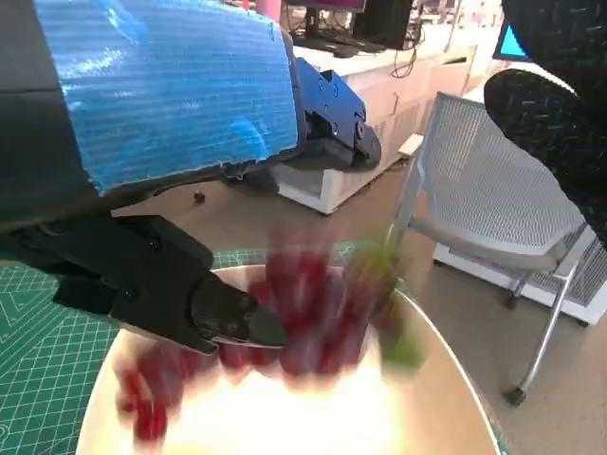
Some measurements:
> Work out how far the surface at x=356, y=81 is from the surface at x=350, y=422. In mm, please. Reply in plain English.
1573 millimetres or so.
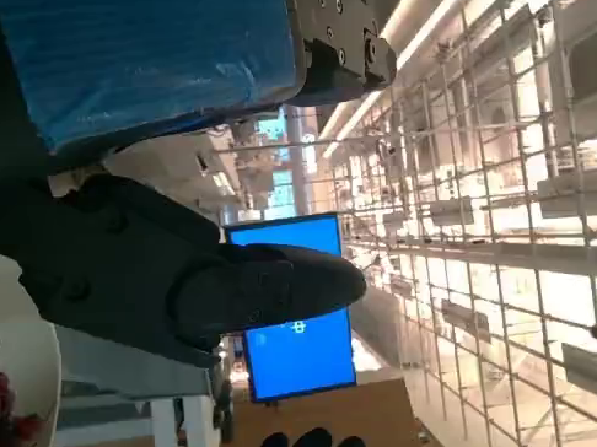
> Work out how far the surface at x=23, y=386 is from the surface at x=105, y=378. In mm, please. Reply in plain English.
779 millimetres or so.
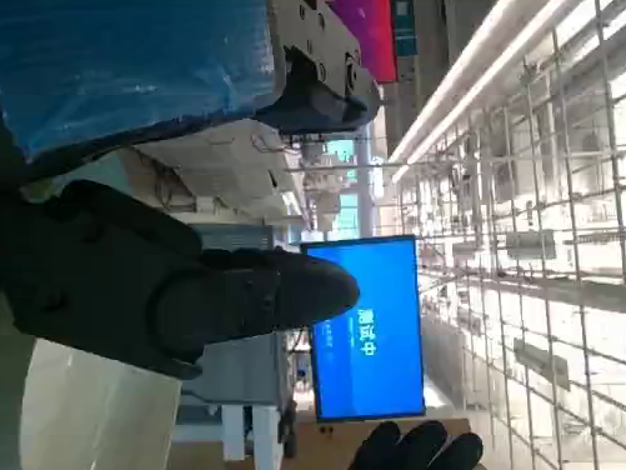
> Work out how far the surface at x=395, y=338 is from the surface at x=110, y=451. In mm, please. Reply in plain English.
1114 millimetres or so.
